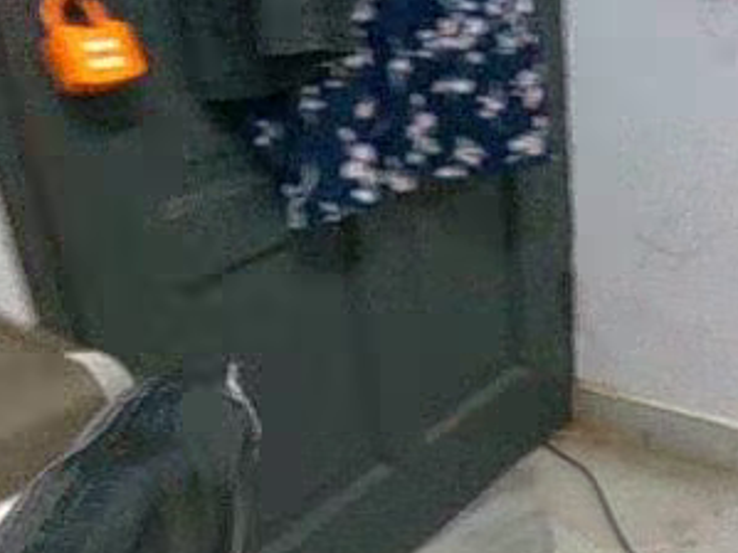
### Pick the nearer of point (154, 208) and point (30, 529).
Point (30, 529) is nearer.

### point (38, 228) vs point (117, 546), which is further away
The more distant is point (38, 228).

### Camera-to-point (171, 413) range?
Looks like 0.085m.

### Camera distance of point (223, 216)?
Around 0.993m.

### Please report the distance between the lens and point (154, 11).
Close to 0.899m.

